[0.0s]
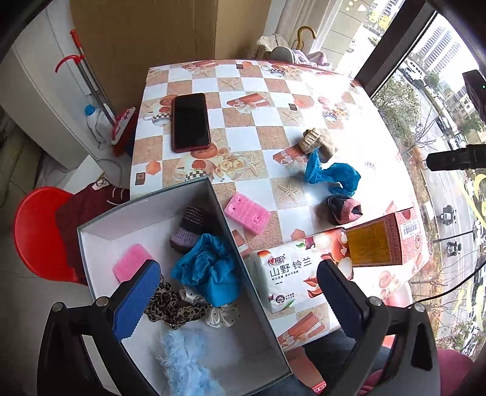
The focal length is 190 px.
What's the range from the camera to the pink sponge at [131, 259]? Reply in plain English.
Somewhere near 25.0cm.

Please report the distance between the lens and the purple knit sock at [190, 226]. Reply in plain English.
About 25.2cm.

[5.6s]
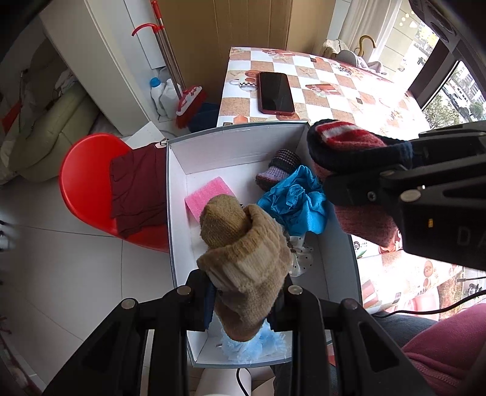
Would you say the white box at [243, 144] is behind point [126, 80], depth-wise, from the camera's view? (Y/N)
N

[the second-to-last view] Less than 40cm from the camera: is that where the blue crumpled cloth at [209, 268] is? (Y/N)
Y

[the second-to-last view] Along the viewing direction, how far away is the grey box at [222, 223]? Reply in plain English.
Depth: 22.6cm.

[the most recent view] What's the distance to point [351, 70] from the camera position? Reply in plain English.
Depth: 41.6cm.

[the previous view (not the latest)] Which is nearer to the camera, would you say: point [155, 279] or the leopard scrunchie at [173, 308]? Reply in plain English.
The closer one is point [155, 279].

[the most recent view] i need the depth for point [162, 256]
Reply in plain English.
I'd estimate 81.2cm.

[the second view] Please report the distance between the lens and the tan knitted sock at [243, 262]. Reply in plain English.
The tan knitted sock at [243, 262] sits about 6.9cm away.

